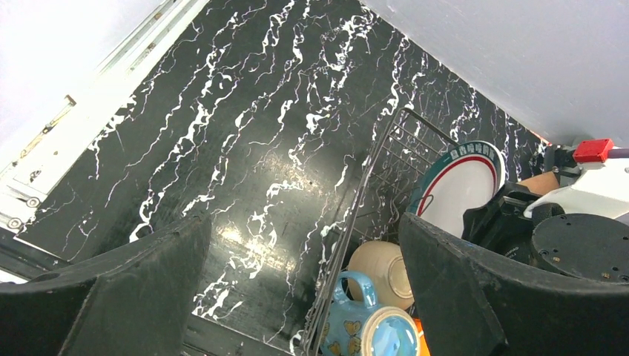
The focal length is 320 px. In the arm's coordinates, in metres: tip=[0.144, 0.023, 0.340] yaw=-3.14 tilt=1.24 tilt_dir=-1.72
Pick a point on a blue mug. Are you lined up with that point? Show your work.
Blue mug: at (370, 329)
Going straight down, the gripper lands at: (208, 265)
Gap right in the picture ≈ 0.164 m
Gap up in the picture ≈ -0.073 m
Picture right, in the arm's axes = (cos(yaw), sin(yaw)) = (cos(-3.14), sin(-3.14)) = (-1.000, -0.002)
Picture up, in the arm's axes = (-sin(yaw), cos(yaw)) = (0.002, -1.000)
Move = gap right · picture right + gap up · picture up = 0.164 · (-1.000, -0.002) + (-0.073) · (0.002, -1.000) = (-0.164, 0.073) m
New position = tip + move = (0.144, 0.023) + (-0.164, 0.073) = (-0.020, 0.096) m
Distance to move = √((-0.164)² + 0.073²) = 0.180 m
Lined up (within 0.02 m)? 0.180 ≥ 0.02, so no
